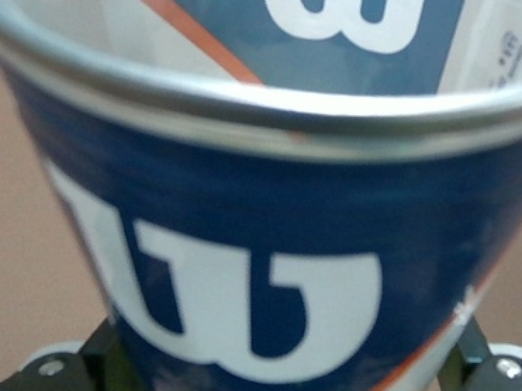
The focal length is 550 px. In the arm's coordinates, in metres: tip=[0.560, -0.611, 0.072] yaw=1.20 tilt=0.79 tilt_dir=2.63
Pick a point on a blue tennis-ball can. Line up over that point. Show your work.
Blue tennis-ball can: at (306, 34)
Spot straight below the gripper: (283, 385)
Offset right in the image ≈ -0.003 m
Offset up in the image ≈ 0.066 m
Image right, in the arm's axes = (cos(yaw), sin(yaw)) = (cos(1.20), sin(1.20)) = (0.362, 0.932)
Image up, in the arm's axes = (-sin(yaw), cos(yaw)) = (-0.932, 0.362)
Move = offset right × image right + offset up × image up = -0.003 × (0.362, 0.932) + 0.066 × (-0.932, 0.362) = (-0.063, 0.021) m
New position = tip + move = (0.560, -0.611) + (-0.063, 0.021) = (0.497, -0.590) m
Distance to move = √((-0.063)² + 0.021²) = 0.066 m
Already lined up (within 0.02 m)? 0.066 ≥ 0.02, so no
